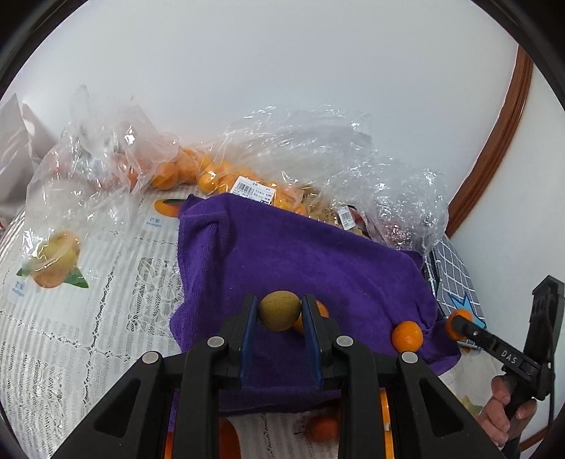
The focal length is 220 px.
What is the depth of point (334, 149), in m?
0.35
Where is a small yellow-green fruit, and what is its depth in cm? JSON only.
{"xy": [279, 311], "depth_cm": 11.3}
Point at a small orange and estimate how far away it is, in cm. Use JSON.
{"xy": [407, 336], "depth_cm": 19.3}
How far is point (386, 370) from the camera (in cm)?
6.3
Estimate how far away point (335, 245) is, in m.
0.29
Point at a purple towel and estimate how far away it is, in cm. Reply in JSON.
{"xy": [283, 254], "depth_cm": 25.2}
